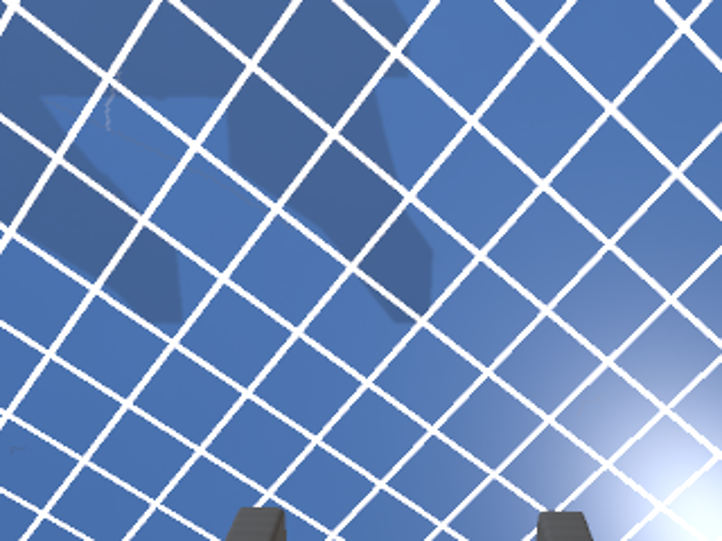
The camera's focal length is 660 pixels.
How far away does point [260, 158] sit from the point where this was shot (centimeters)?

15.4 cm or so.

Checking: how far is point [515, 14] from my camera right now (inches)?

The depth is 5.5 in.

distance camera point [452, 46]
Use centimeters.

Close to 14.3 cm.

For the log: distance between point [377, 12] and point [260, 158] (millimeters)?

Around 41 mm, point to point.

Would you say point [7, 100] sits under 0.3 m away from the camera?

Yes

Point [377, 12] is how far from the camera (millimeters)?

Approximately 143 mm.

